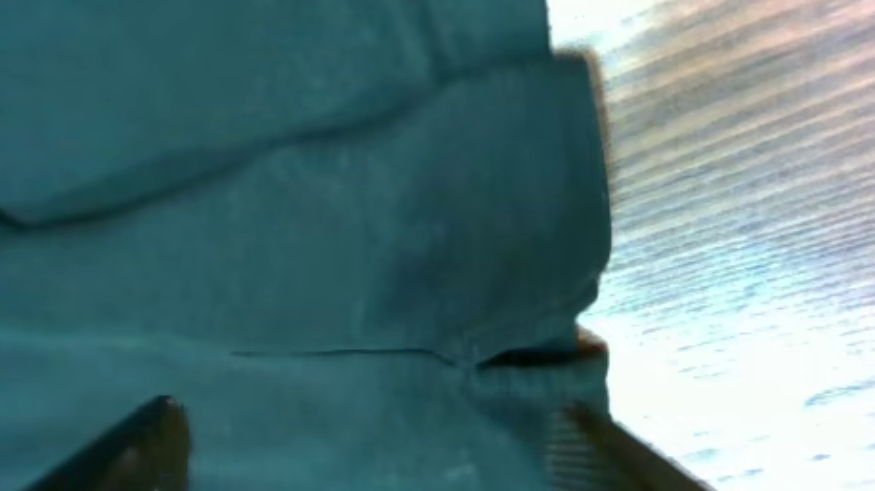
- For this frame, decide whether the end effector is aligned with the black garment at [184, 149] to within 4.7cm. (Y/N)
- N
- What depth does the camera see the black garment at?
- approx. 20.8cm
